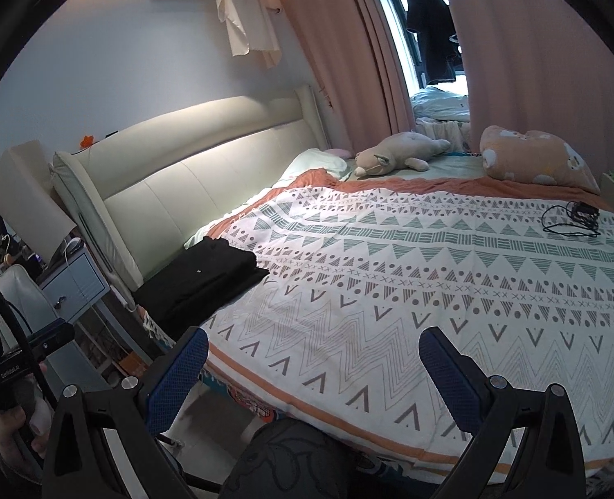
- I want to know how far the spot at pixel (x=347, y=111) is from the camera.
- About 150.1 cm from the camera.
- how much deeper in the frame is the spot at pixel (x=316, y=117) than the spot at pixel (x=94, y=230)
- Just about 85.6 cm.
- Tell me: the spot at pixel (x=369, y=276) or the spot at pixel (x=304, y=271), which is nearer the camera?
- The nearer one is the spot at pixel (x=369, y=276).
- What's the z-distance of the spot at pixel (x=388, y=133) from the camera?
- It's 146.8 cm away.
- What's the spatial distance between the spot at pixel (x=388, y=133) and the spot at pixel (x=304, y=271)?
- Just about 121.1 cm.
- Say the depth of the spot at pixel (x=223, y=306).
- The depth is 64.9 cm.
- Measure the spot at pixel (x=316, y=117) to the spot at pixel (x=369, y=276), straight line.
- Looks like 142.4 cm.
